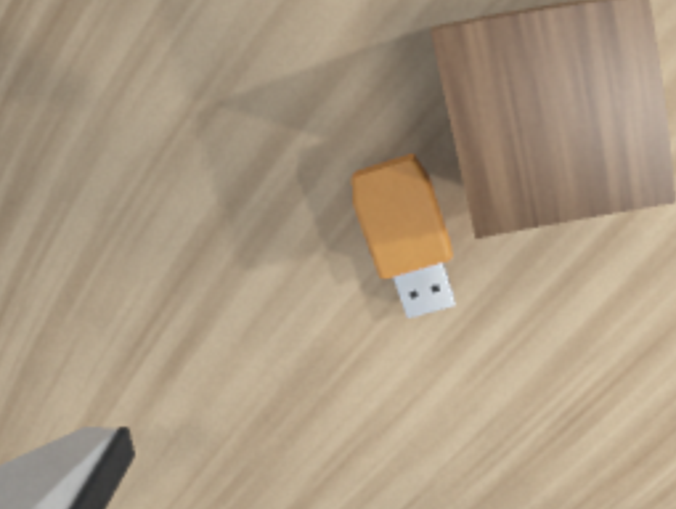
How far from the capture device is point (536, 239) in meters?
0.16

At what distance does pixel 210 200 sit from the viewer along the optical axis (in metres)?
0.17

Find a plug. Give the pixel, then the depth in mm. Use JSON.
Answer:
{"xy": [406, 231], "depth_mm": 156}

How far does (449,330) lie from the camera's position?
0.17 meters

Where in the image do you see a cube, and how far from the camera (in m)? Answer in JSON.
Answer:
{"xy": [558, 112], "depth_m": 0.115}

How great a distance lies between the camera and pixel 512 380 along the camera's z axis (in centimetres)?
17.5

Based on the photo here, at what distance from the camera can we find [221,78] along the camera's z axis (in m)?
0.16

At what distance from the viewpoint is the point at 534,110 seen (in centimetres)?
11.5
